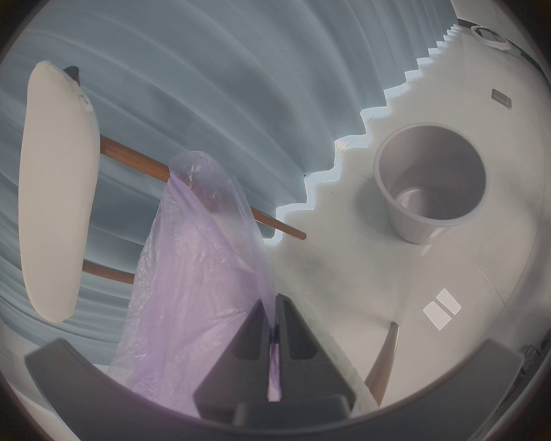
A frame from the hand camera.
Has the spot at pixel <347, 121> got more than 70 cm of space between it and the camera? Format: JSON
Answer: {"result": false}
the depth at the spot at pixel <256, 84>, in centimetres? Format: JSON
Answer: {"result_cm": 30.9}
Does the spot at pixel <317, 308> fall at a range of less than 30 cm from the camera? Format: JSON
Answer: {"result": false}
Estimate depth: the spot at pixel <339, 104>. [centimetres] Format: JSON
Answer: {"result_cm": 44.8}
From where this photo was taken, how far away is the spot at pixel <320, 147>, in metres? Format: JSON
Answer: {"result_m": 0.495}
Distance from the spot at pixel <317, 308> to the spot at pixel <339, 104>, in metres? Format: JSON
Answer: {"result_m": 0.705}
